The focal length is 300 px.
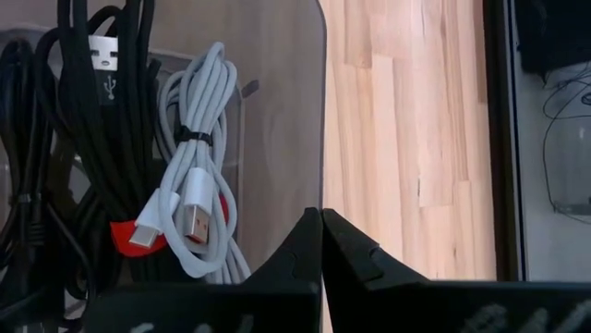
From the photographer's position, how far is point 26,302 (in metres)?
0.116

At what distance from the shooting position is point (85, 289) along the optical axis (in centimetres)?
13.1

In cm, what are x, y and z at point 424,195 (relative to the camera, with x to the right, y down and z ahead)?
(11.6, 2.5, 27.2)

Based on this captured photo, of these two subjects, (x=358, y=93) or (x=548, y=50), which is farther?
(x=548, y=50)

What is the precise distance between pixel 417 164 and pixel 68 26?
0.255 meters

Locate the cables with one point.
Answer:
(189,176)

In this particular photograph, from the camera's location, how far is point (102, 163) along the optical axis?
118 millimetres

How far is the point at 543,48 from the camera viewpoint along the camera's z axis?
1.100 feet

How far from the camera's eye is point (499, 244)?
1.053ft

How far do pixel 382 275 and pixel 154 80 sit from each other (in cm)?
13.6

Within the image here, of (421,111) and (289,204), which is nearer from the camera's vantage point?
(289,204)

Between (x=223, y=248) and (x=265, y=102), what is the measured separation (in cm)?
10.0

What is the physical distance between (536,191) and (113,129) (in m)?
0.409

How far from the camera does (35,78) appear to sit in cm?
12.3

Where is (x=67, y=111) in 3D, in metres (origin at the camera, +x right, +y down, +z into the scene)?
(-0.090, -0.022, 0.117)

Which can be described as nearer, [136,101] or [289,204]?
[136,101]

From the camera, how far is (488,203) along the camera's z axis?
1.055 ft

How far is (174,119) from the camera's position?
0.492 ft
